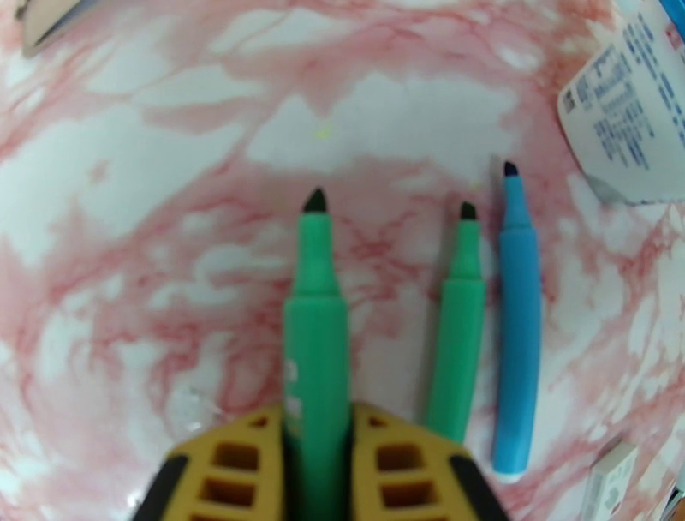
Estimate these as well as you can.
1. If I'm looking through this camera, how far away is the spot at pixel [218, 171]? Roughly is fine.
11 cm
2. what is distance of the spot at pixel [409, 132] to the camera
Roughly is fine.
12 cm
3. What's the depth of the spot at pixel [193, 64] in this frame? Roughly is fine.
12 cm
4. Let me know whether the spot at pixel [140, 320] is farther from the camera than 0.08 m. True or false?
true
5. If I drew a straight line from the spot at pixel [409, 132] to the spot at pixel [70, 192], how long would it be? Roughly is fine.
13 cm
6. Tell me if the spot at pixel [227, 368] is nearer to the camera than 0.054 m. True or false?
false
